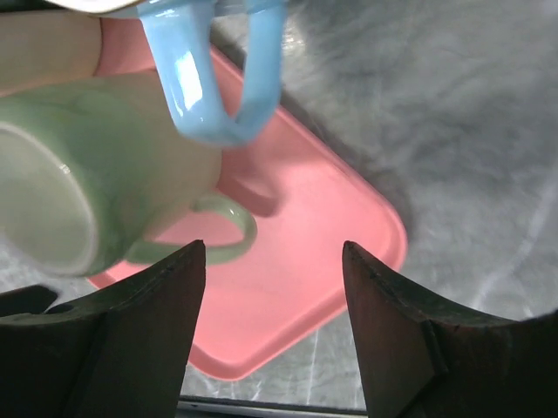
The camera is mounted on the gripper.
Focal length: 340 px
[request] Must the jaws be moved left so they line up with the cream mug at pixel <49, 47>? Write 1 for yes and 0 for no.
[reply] 1
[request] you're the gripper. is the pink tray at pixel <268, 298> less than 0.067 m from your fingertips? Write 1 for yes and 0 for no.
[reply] 0
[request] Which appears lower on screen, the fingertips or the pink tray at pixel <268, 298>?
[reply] the pink tray at pixel <268, 298>
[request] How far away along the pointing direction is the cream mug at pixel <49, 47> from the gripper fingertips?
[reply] 0.082 m
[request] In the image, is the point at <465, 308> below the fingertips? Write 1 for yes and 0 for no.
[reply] 1
